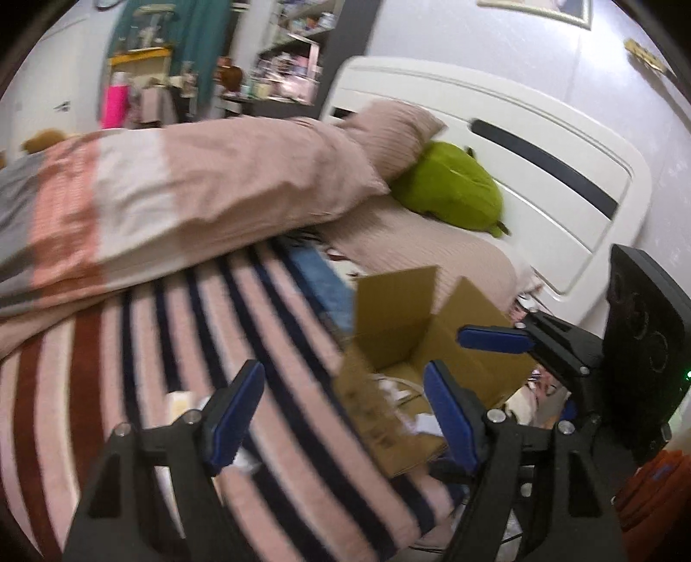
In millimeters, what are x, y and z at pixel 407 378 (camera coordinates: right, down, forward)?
(95, 130, 382)

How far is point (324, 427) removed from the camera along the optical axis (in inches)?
11.92

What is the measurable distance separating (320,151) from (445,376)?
51.7 cm

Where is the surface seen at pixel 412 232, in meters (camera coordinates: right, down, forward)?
(0.158, -0.139, 0.591)

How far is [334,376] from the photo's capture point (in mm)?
365

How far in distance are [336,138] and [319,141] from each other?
0.117 feet

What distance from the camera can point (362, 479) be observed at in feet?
0.844

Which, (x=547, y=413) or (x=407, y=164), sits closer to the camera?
(x=547, y=413)

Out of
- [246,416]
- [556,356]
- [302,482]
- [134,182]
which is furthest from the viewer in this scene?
[134,182]

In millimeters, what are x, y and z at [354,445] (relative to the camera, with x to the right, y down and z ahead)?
(13, 191, 291)

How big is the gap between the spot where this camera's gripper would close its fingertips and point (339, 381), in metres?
0.213

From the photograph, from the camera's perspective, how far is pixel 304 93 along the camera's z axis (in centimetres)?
118.5

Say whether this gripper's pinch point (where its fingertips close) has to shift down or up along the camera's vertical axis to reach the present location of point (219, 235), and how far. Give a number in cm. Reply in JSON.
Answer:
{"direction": "up", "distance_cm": 13.8}

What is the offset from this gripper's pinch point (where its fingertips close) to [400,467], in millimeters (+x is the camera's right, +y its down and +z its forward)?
(62, 157, 108)

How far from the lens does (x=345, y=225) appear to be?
1.976 feet

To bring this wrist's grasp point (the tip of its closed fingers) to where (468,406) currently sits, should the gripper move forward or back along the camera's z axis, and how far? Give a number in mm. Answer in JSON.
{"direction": "back", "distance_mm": 47}

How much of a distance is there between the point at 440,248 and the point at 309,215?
28.7 centimetres

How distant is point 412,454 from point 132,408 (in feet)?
1.108

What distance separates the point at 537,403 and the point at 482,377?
0.863 ft

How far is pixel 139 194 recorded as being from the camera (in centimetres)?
33.3

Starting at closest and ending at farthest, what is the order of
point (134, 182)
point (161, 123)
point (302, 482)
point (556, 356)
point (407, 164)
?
point (556, 356) → point (302, 482) → point (134, 182) → point (407, 164) → point (161, 123)

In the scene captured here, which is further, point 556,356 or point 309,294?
point 309,294

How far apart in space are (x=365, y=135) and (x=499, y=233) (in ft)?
1.389

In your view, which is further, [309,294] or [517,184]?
[517,184]

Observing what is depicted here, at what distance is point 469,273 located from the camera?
0.479 m

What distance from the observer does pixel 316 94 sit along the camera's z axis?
113.2 centimetres

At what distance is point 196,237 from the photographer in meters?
0.407
